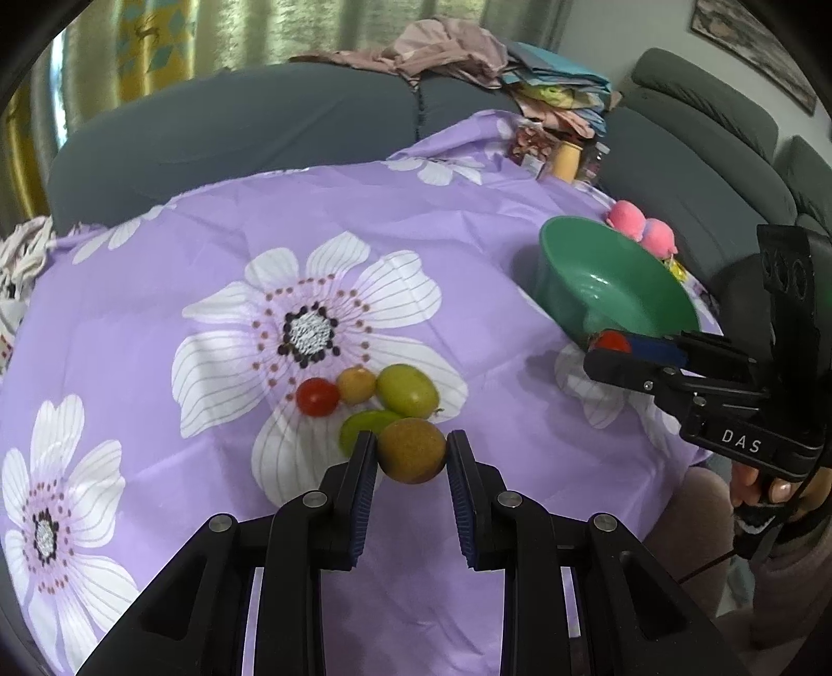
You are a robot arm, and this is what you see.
(1) For the red fruit seen at [316, 398], the stationary target, which direction must the pink plush toy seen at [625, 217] be moved horizontally in the image?
Solution: Left
(2) To get to the red fruit seen at [316, 398], must the green bowl seen at [596, 280] move right or left in the picture?
Solution: Left
(3) Horizontal direction for moving the brownish-green round fruit seen at [411, 444] to the pink plush toy? (left/right)
Solution: Right
(4) The brownish-green round fruit seen at [411, 444] is staying where it is; to get the pink plush toy there, must it go farther from the camera or closer to it?
Solution: Closer
